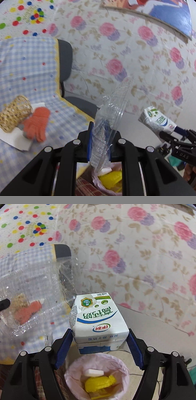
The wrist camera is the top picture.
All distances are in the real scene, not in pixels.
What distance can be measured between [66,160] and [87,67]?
0.634 meters

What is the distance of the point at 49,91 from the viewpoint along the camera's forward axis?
47.6 cm

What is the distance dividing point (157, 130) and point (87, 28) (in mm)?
705

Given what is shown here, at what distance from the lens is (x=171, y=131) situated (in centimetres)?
16.8

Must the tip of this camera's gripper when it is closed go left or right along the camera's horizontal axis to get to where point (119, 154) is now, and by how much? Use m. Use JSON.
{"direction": "right", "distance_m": 0.017}

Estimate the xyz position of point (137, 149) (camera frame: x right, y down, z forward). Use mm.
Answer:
(35, 45, 67)

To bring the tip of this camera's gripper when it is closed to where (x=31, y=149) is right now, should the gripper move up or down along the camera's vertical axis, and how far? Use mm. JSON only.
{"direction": "down", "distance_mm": 98}

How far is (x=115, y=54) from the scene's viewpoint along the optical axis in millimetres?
549

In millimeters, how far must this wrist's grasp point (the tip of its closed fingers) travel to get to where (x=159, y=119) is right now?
186

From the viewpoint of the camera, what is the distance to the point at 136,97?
60.1 cm

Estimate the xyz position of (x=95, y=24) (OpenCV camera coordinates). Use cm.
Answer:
(-2.1, -51.4, 50.2)

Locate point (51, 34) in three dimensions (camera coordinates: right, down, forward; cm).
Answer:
(-40.2, -55.7, 59.7)

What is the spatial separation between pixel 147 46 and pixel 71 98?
0.584 metres

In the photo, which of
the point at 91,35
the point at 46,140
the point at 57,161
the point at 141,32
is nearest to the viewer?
the point at 57,161

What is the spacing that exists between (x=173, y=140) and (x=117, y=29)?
64.1cm

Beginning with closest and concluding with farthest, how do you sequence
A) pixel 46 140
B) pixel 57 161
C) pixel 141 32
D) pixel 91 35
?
pixel 57 161, pixel 46 140, pixel 141 32, pixel 91 35

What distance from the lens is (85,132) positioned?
0.298 ft

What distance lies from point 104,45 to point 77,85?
1.153ft

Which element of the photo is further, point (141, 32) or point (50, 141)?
point (141, 32)

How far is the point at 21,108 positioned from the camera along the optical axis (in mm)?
228

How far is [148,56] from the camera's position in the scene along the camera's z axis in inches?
19.25

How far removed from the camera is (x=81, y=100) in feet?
1.723

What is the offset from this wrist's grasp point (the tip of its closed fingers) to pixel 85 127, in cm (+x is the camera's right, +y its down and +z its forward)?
(-5.0, 7.2, 20.6)

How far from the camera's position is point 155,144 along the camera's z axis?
68.3 cm

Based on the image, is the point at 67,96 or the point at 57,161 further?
the point at 67,96

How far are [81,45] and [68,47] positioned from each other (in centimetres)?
11.9

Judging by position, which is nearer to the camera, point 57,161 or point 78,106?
point 57,161
